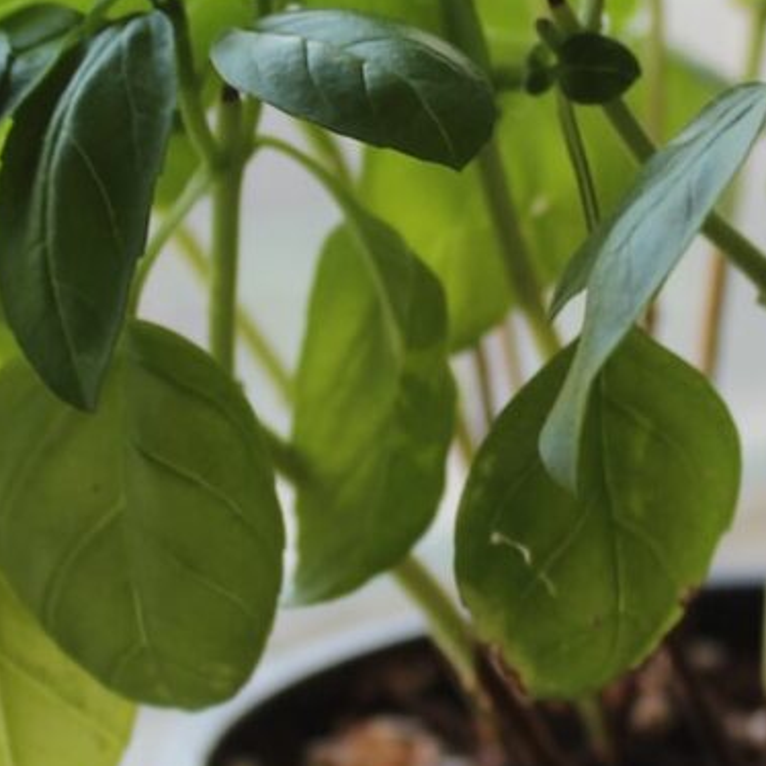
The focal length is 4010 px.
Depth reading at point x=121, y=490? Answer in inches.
Estimated at 14.6 in.

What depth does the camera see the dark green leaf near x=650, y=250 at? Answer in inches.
The dark green leaf near x=650, y=250 sits about 13.1 in away.

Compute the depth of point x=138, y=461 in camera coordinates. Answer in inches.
About 14.7 in from the camera.

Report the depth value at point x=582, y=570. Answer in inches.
The depth is 14.7 in.

